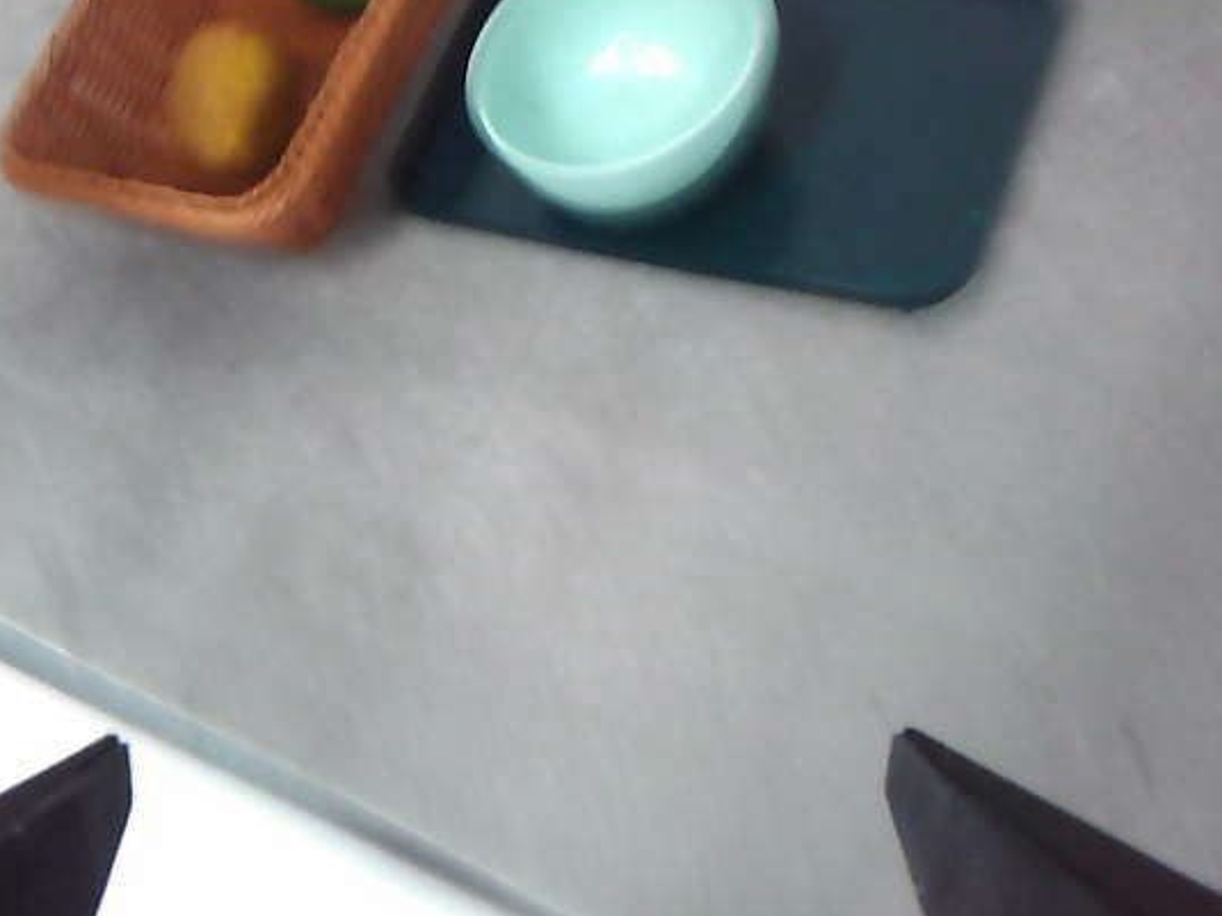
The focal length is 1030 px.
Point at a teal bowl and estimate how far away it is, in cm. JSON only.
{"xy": [622, 76], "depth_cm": 46.1}
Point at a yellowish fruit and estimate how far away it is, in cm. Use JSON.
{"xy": [222, 92], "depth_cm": 47.5}
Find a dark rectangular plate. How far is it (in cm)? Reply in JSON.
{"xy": [903, 158], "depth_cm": 41.4}
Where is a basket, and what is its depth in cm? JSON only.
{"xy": [106, 110], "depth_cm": 54.5}
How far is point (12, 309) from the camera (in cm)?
55.9
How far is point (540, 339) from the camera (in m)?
0.45
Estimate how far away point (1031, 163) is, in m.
0.40
